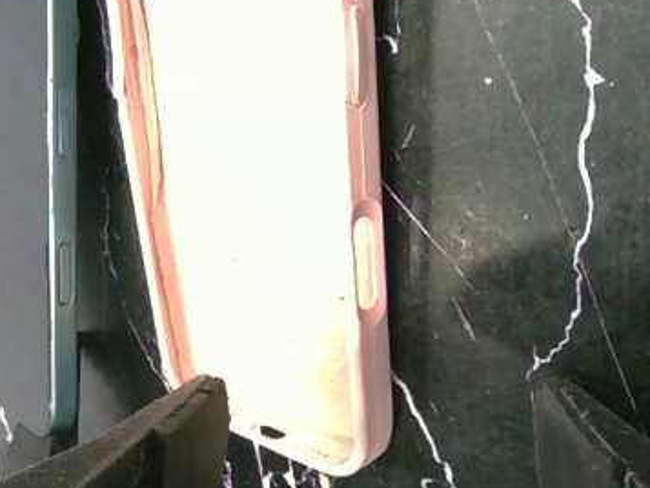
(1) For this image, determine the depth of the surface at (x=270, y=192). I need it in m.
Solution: 0.186 metres.
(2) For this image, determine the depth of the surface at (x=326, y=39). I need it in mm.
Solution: 162 millimetres.
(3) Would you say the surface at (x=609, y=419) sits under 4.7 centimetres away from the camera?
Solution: Nope.
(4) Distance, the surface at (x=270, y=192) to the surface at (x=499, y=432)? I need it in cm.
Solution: 7.5 centimetres.
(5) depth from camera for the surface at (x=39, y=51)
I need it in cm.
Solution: 22.5 centimetres.
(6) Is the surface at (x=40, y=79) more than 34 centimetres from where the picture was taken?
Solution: Nope.
